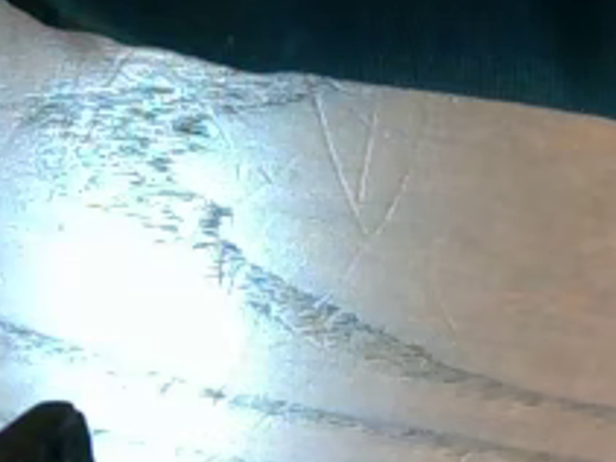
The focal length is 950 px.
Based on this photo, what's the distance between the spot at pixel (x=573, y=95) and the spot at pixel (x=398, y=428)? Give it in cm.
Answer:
7.0 cm.
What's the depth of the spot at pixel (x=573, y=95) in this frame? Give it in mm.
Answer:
137 mm.
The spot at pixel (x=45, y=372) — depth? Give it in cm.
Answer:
15.3 cm.
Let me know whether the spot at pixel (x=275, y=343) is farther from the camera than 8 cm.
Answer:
Yep.
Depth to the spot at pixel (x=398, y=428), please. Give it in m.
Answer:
0.174 m.
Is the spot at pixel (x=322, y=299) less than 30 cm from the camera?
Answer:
Yep.
